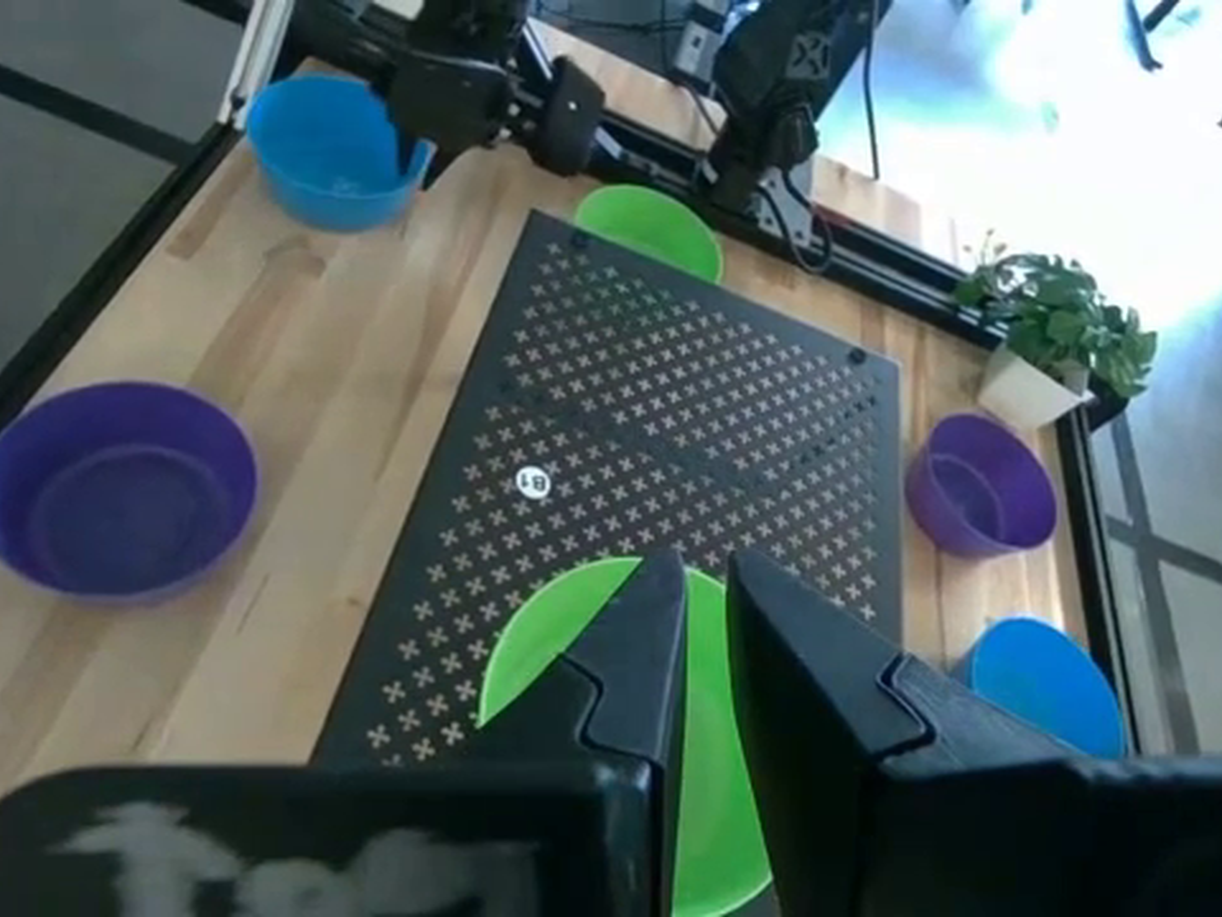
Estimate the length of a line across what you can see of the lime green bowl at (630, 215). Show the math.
Physical span ≈ 11.3 cm
Opposite edges: (588, 197), (722, 254)
Span in pixels = √((722 − 588)² + (254 − 197)²) = 146 px
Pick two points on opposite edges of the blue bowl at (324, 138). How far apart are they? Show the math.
Physical span ≈ 11.8 cm
Opposite edges: (265, 90), (396, 215)
Span in pixels = √((396 − 265)² + (215 − 90)²) = 181 px
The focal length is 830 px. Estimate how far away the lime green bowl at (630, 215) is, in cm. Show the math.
Distance = focal length × physical span / span in pixels = 830 × 11.3 / 146 = 64.2 cm
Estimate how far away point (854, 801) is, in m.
0.064
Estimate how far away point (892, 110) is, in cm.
283.3
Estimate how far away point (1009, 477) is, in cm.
66.5
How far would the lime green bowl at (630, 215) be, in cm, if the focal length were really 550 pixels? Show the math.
Distance = focal length × physical span / span in pixels = 550 × 11.3 / 146 = 42.6 cm
